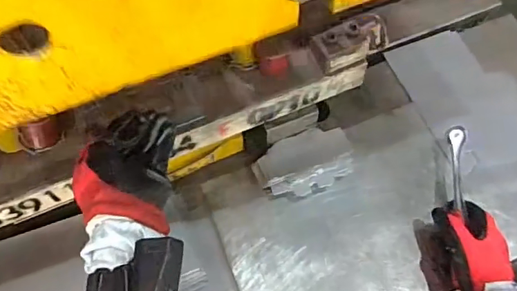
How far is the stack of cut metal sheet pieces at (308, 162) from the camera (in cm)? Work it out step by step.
Opposite edges: (259, 185), (351, 147)
Physical size ~ 13.6 cm
Size in pixels = sqrt((351 - 259)**2 + (185 - 147)**2) = 100 px
Focal length ~ 490 px
Distance from the camera = focal length * physical size / size in pixels = 490 * 13.6 / 100 = 66.6 cm
